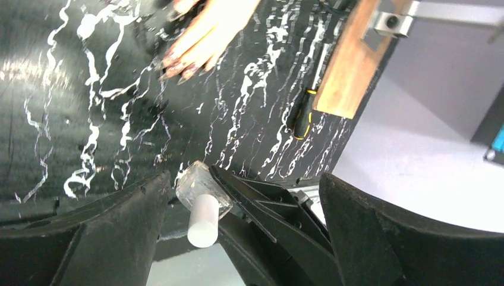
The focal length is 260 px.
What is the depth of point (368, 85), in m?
0.726
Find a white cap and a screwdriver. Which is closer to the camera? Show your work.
White cap: at (204, 220), depth ≈ 12.7 cm
Screwdriver: at (303, 119), depth ≈ 52.1 cm
Depths: 12.7 < 52.1
Closer to the camera: white cap
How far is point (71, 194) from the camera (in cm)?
29.0
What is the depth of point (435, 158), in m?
0.650
